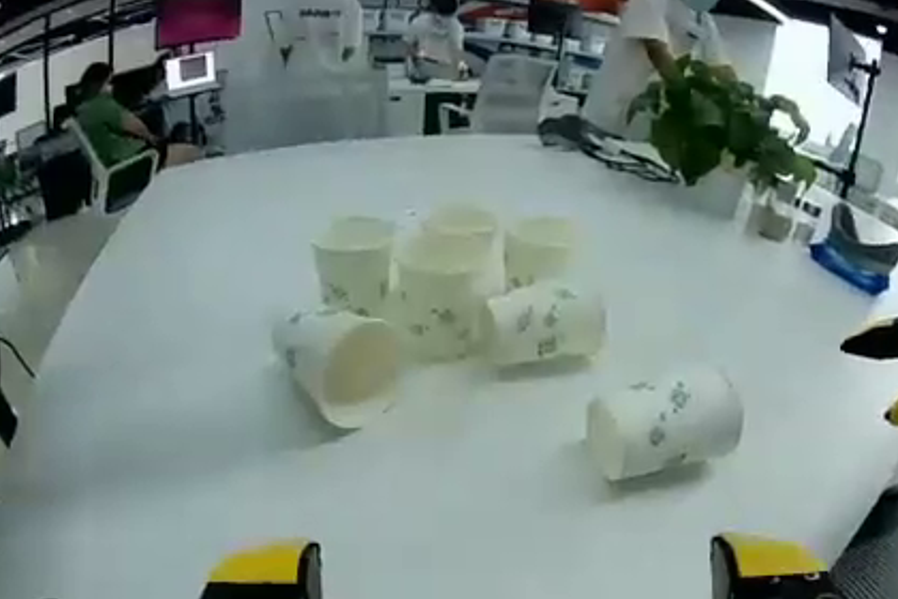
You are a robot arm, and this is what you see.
> Planning a pinch grasp on the white paper cup seen at [537, 324]: how wide is it (inches)?
Somewhere near 2.1 inches.
> Work out whether the green plant seen at [708, 120] or the white paper cup seen at [537, 324] is the more distant one.
The farther one is the green plant.
> How long is the white paper cup seen at [537, 324], as best you can tell (inches)?
About 3.6 inches.
